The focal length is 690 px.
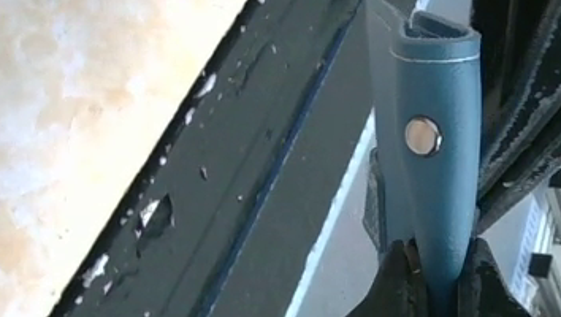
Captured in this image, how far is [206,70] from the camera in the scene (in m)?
0.326

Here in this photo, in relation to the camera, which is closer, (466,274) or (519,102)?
(466,274)

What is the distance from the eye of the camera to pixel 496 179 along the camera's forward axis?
0.157 metres

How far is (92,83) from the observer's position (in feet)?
0.903

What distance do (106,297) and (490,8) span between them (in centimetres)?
18.7

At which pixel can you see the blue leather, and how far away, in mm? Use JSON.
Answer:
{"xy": [441, 165], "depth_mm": 109}

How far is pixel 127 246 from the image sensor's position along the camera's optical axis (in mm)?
291

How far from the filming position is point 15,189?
0.253 metres

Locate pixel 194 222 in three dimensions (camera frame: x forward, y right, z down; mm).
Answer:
(319, -36, 28)

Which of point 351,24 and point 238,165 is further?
point 351,24

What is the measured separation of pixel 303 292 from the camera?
38.4cm

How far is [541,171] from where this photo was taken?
0.152 meters

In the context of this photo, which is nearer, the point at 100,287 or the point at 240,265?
the point at 100,287

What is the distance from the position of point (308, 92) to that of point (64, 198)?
0.157m

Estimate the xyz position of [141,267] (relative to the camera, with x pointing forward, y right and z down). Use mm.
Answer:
(296, -53, 44)

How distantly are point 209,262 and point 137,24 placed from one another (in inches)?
4.29

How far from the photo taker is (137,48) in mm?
291

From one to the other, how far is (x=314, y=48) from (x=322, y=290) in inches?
5.41
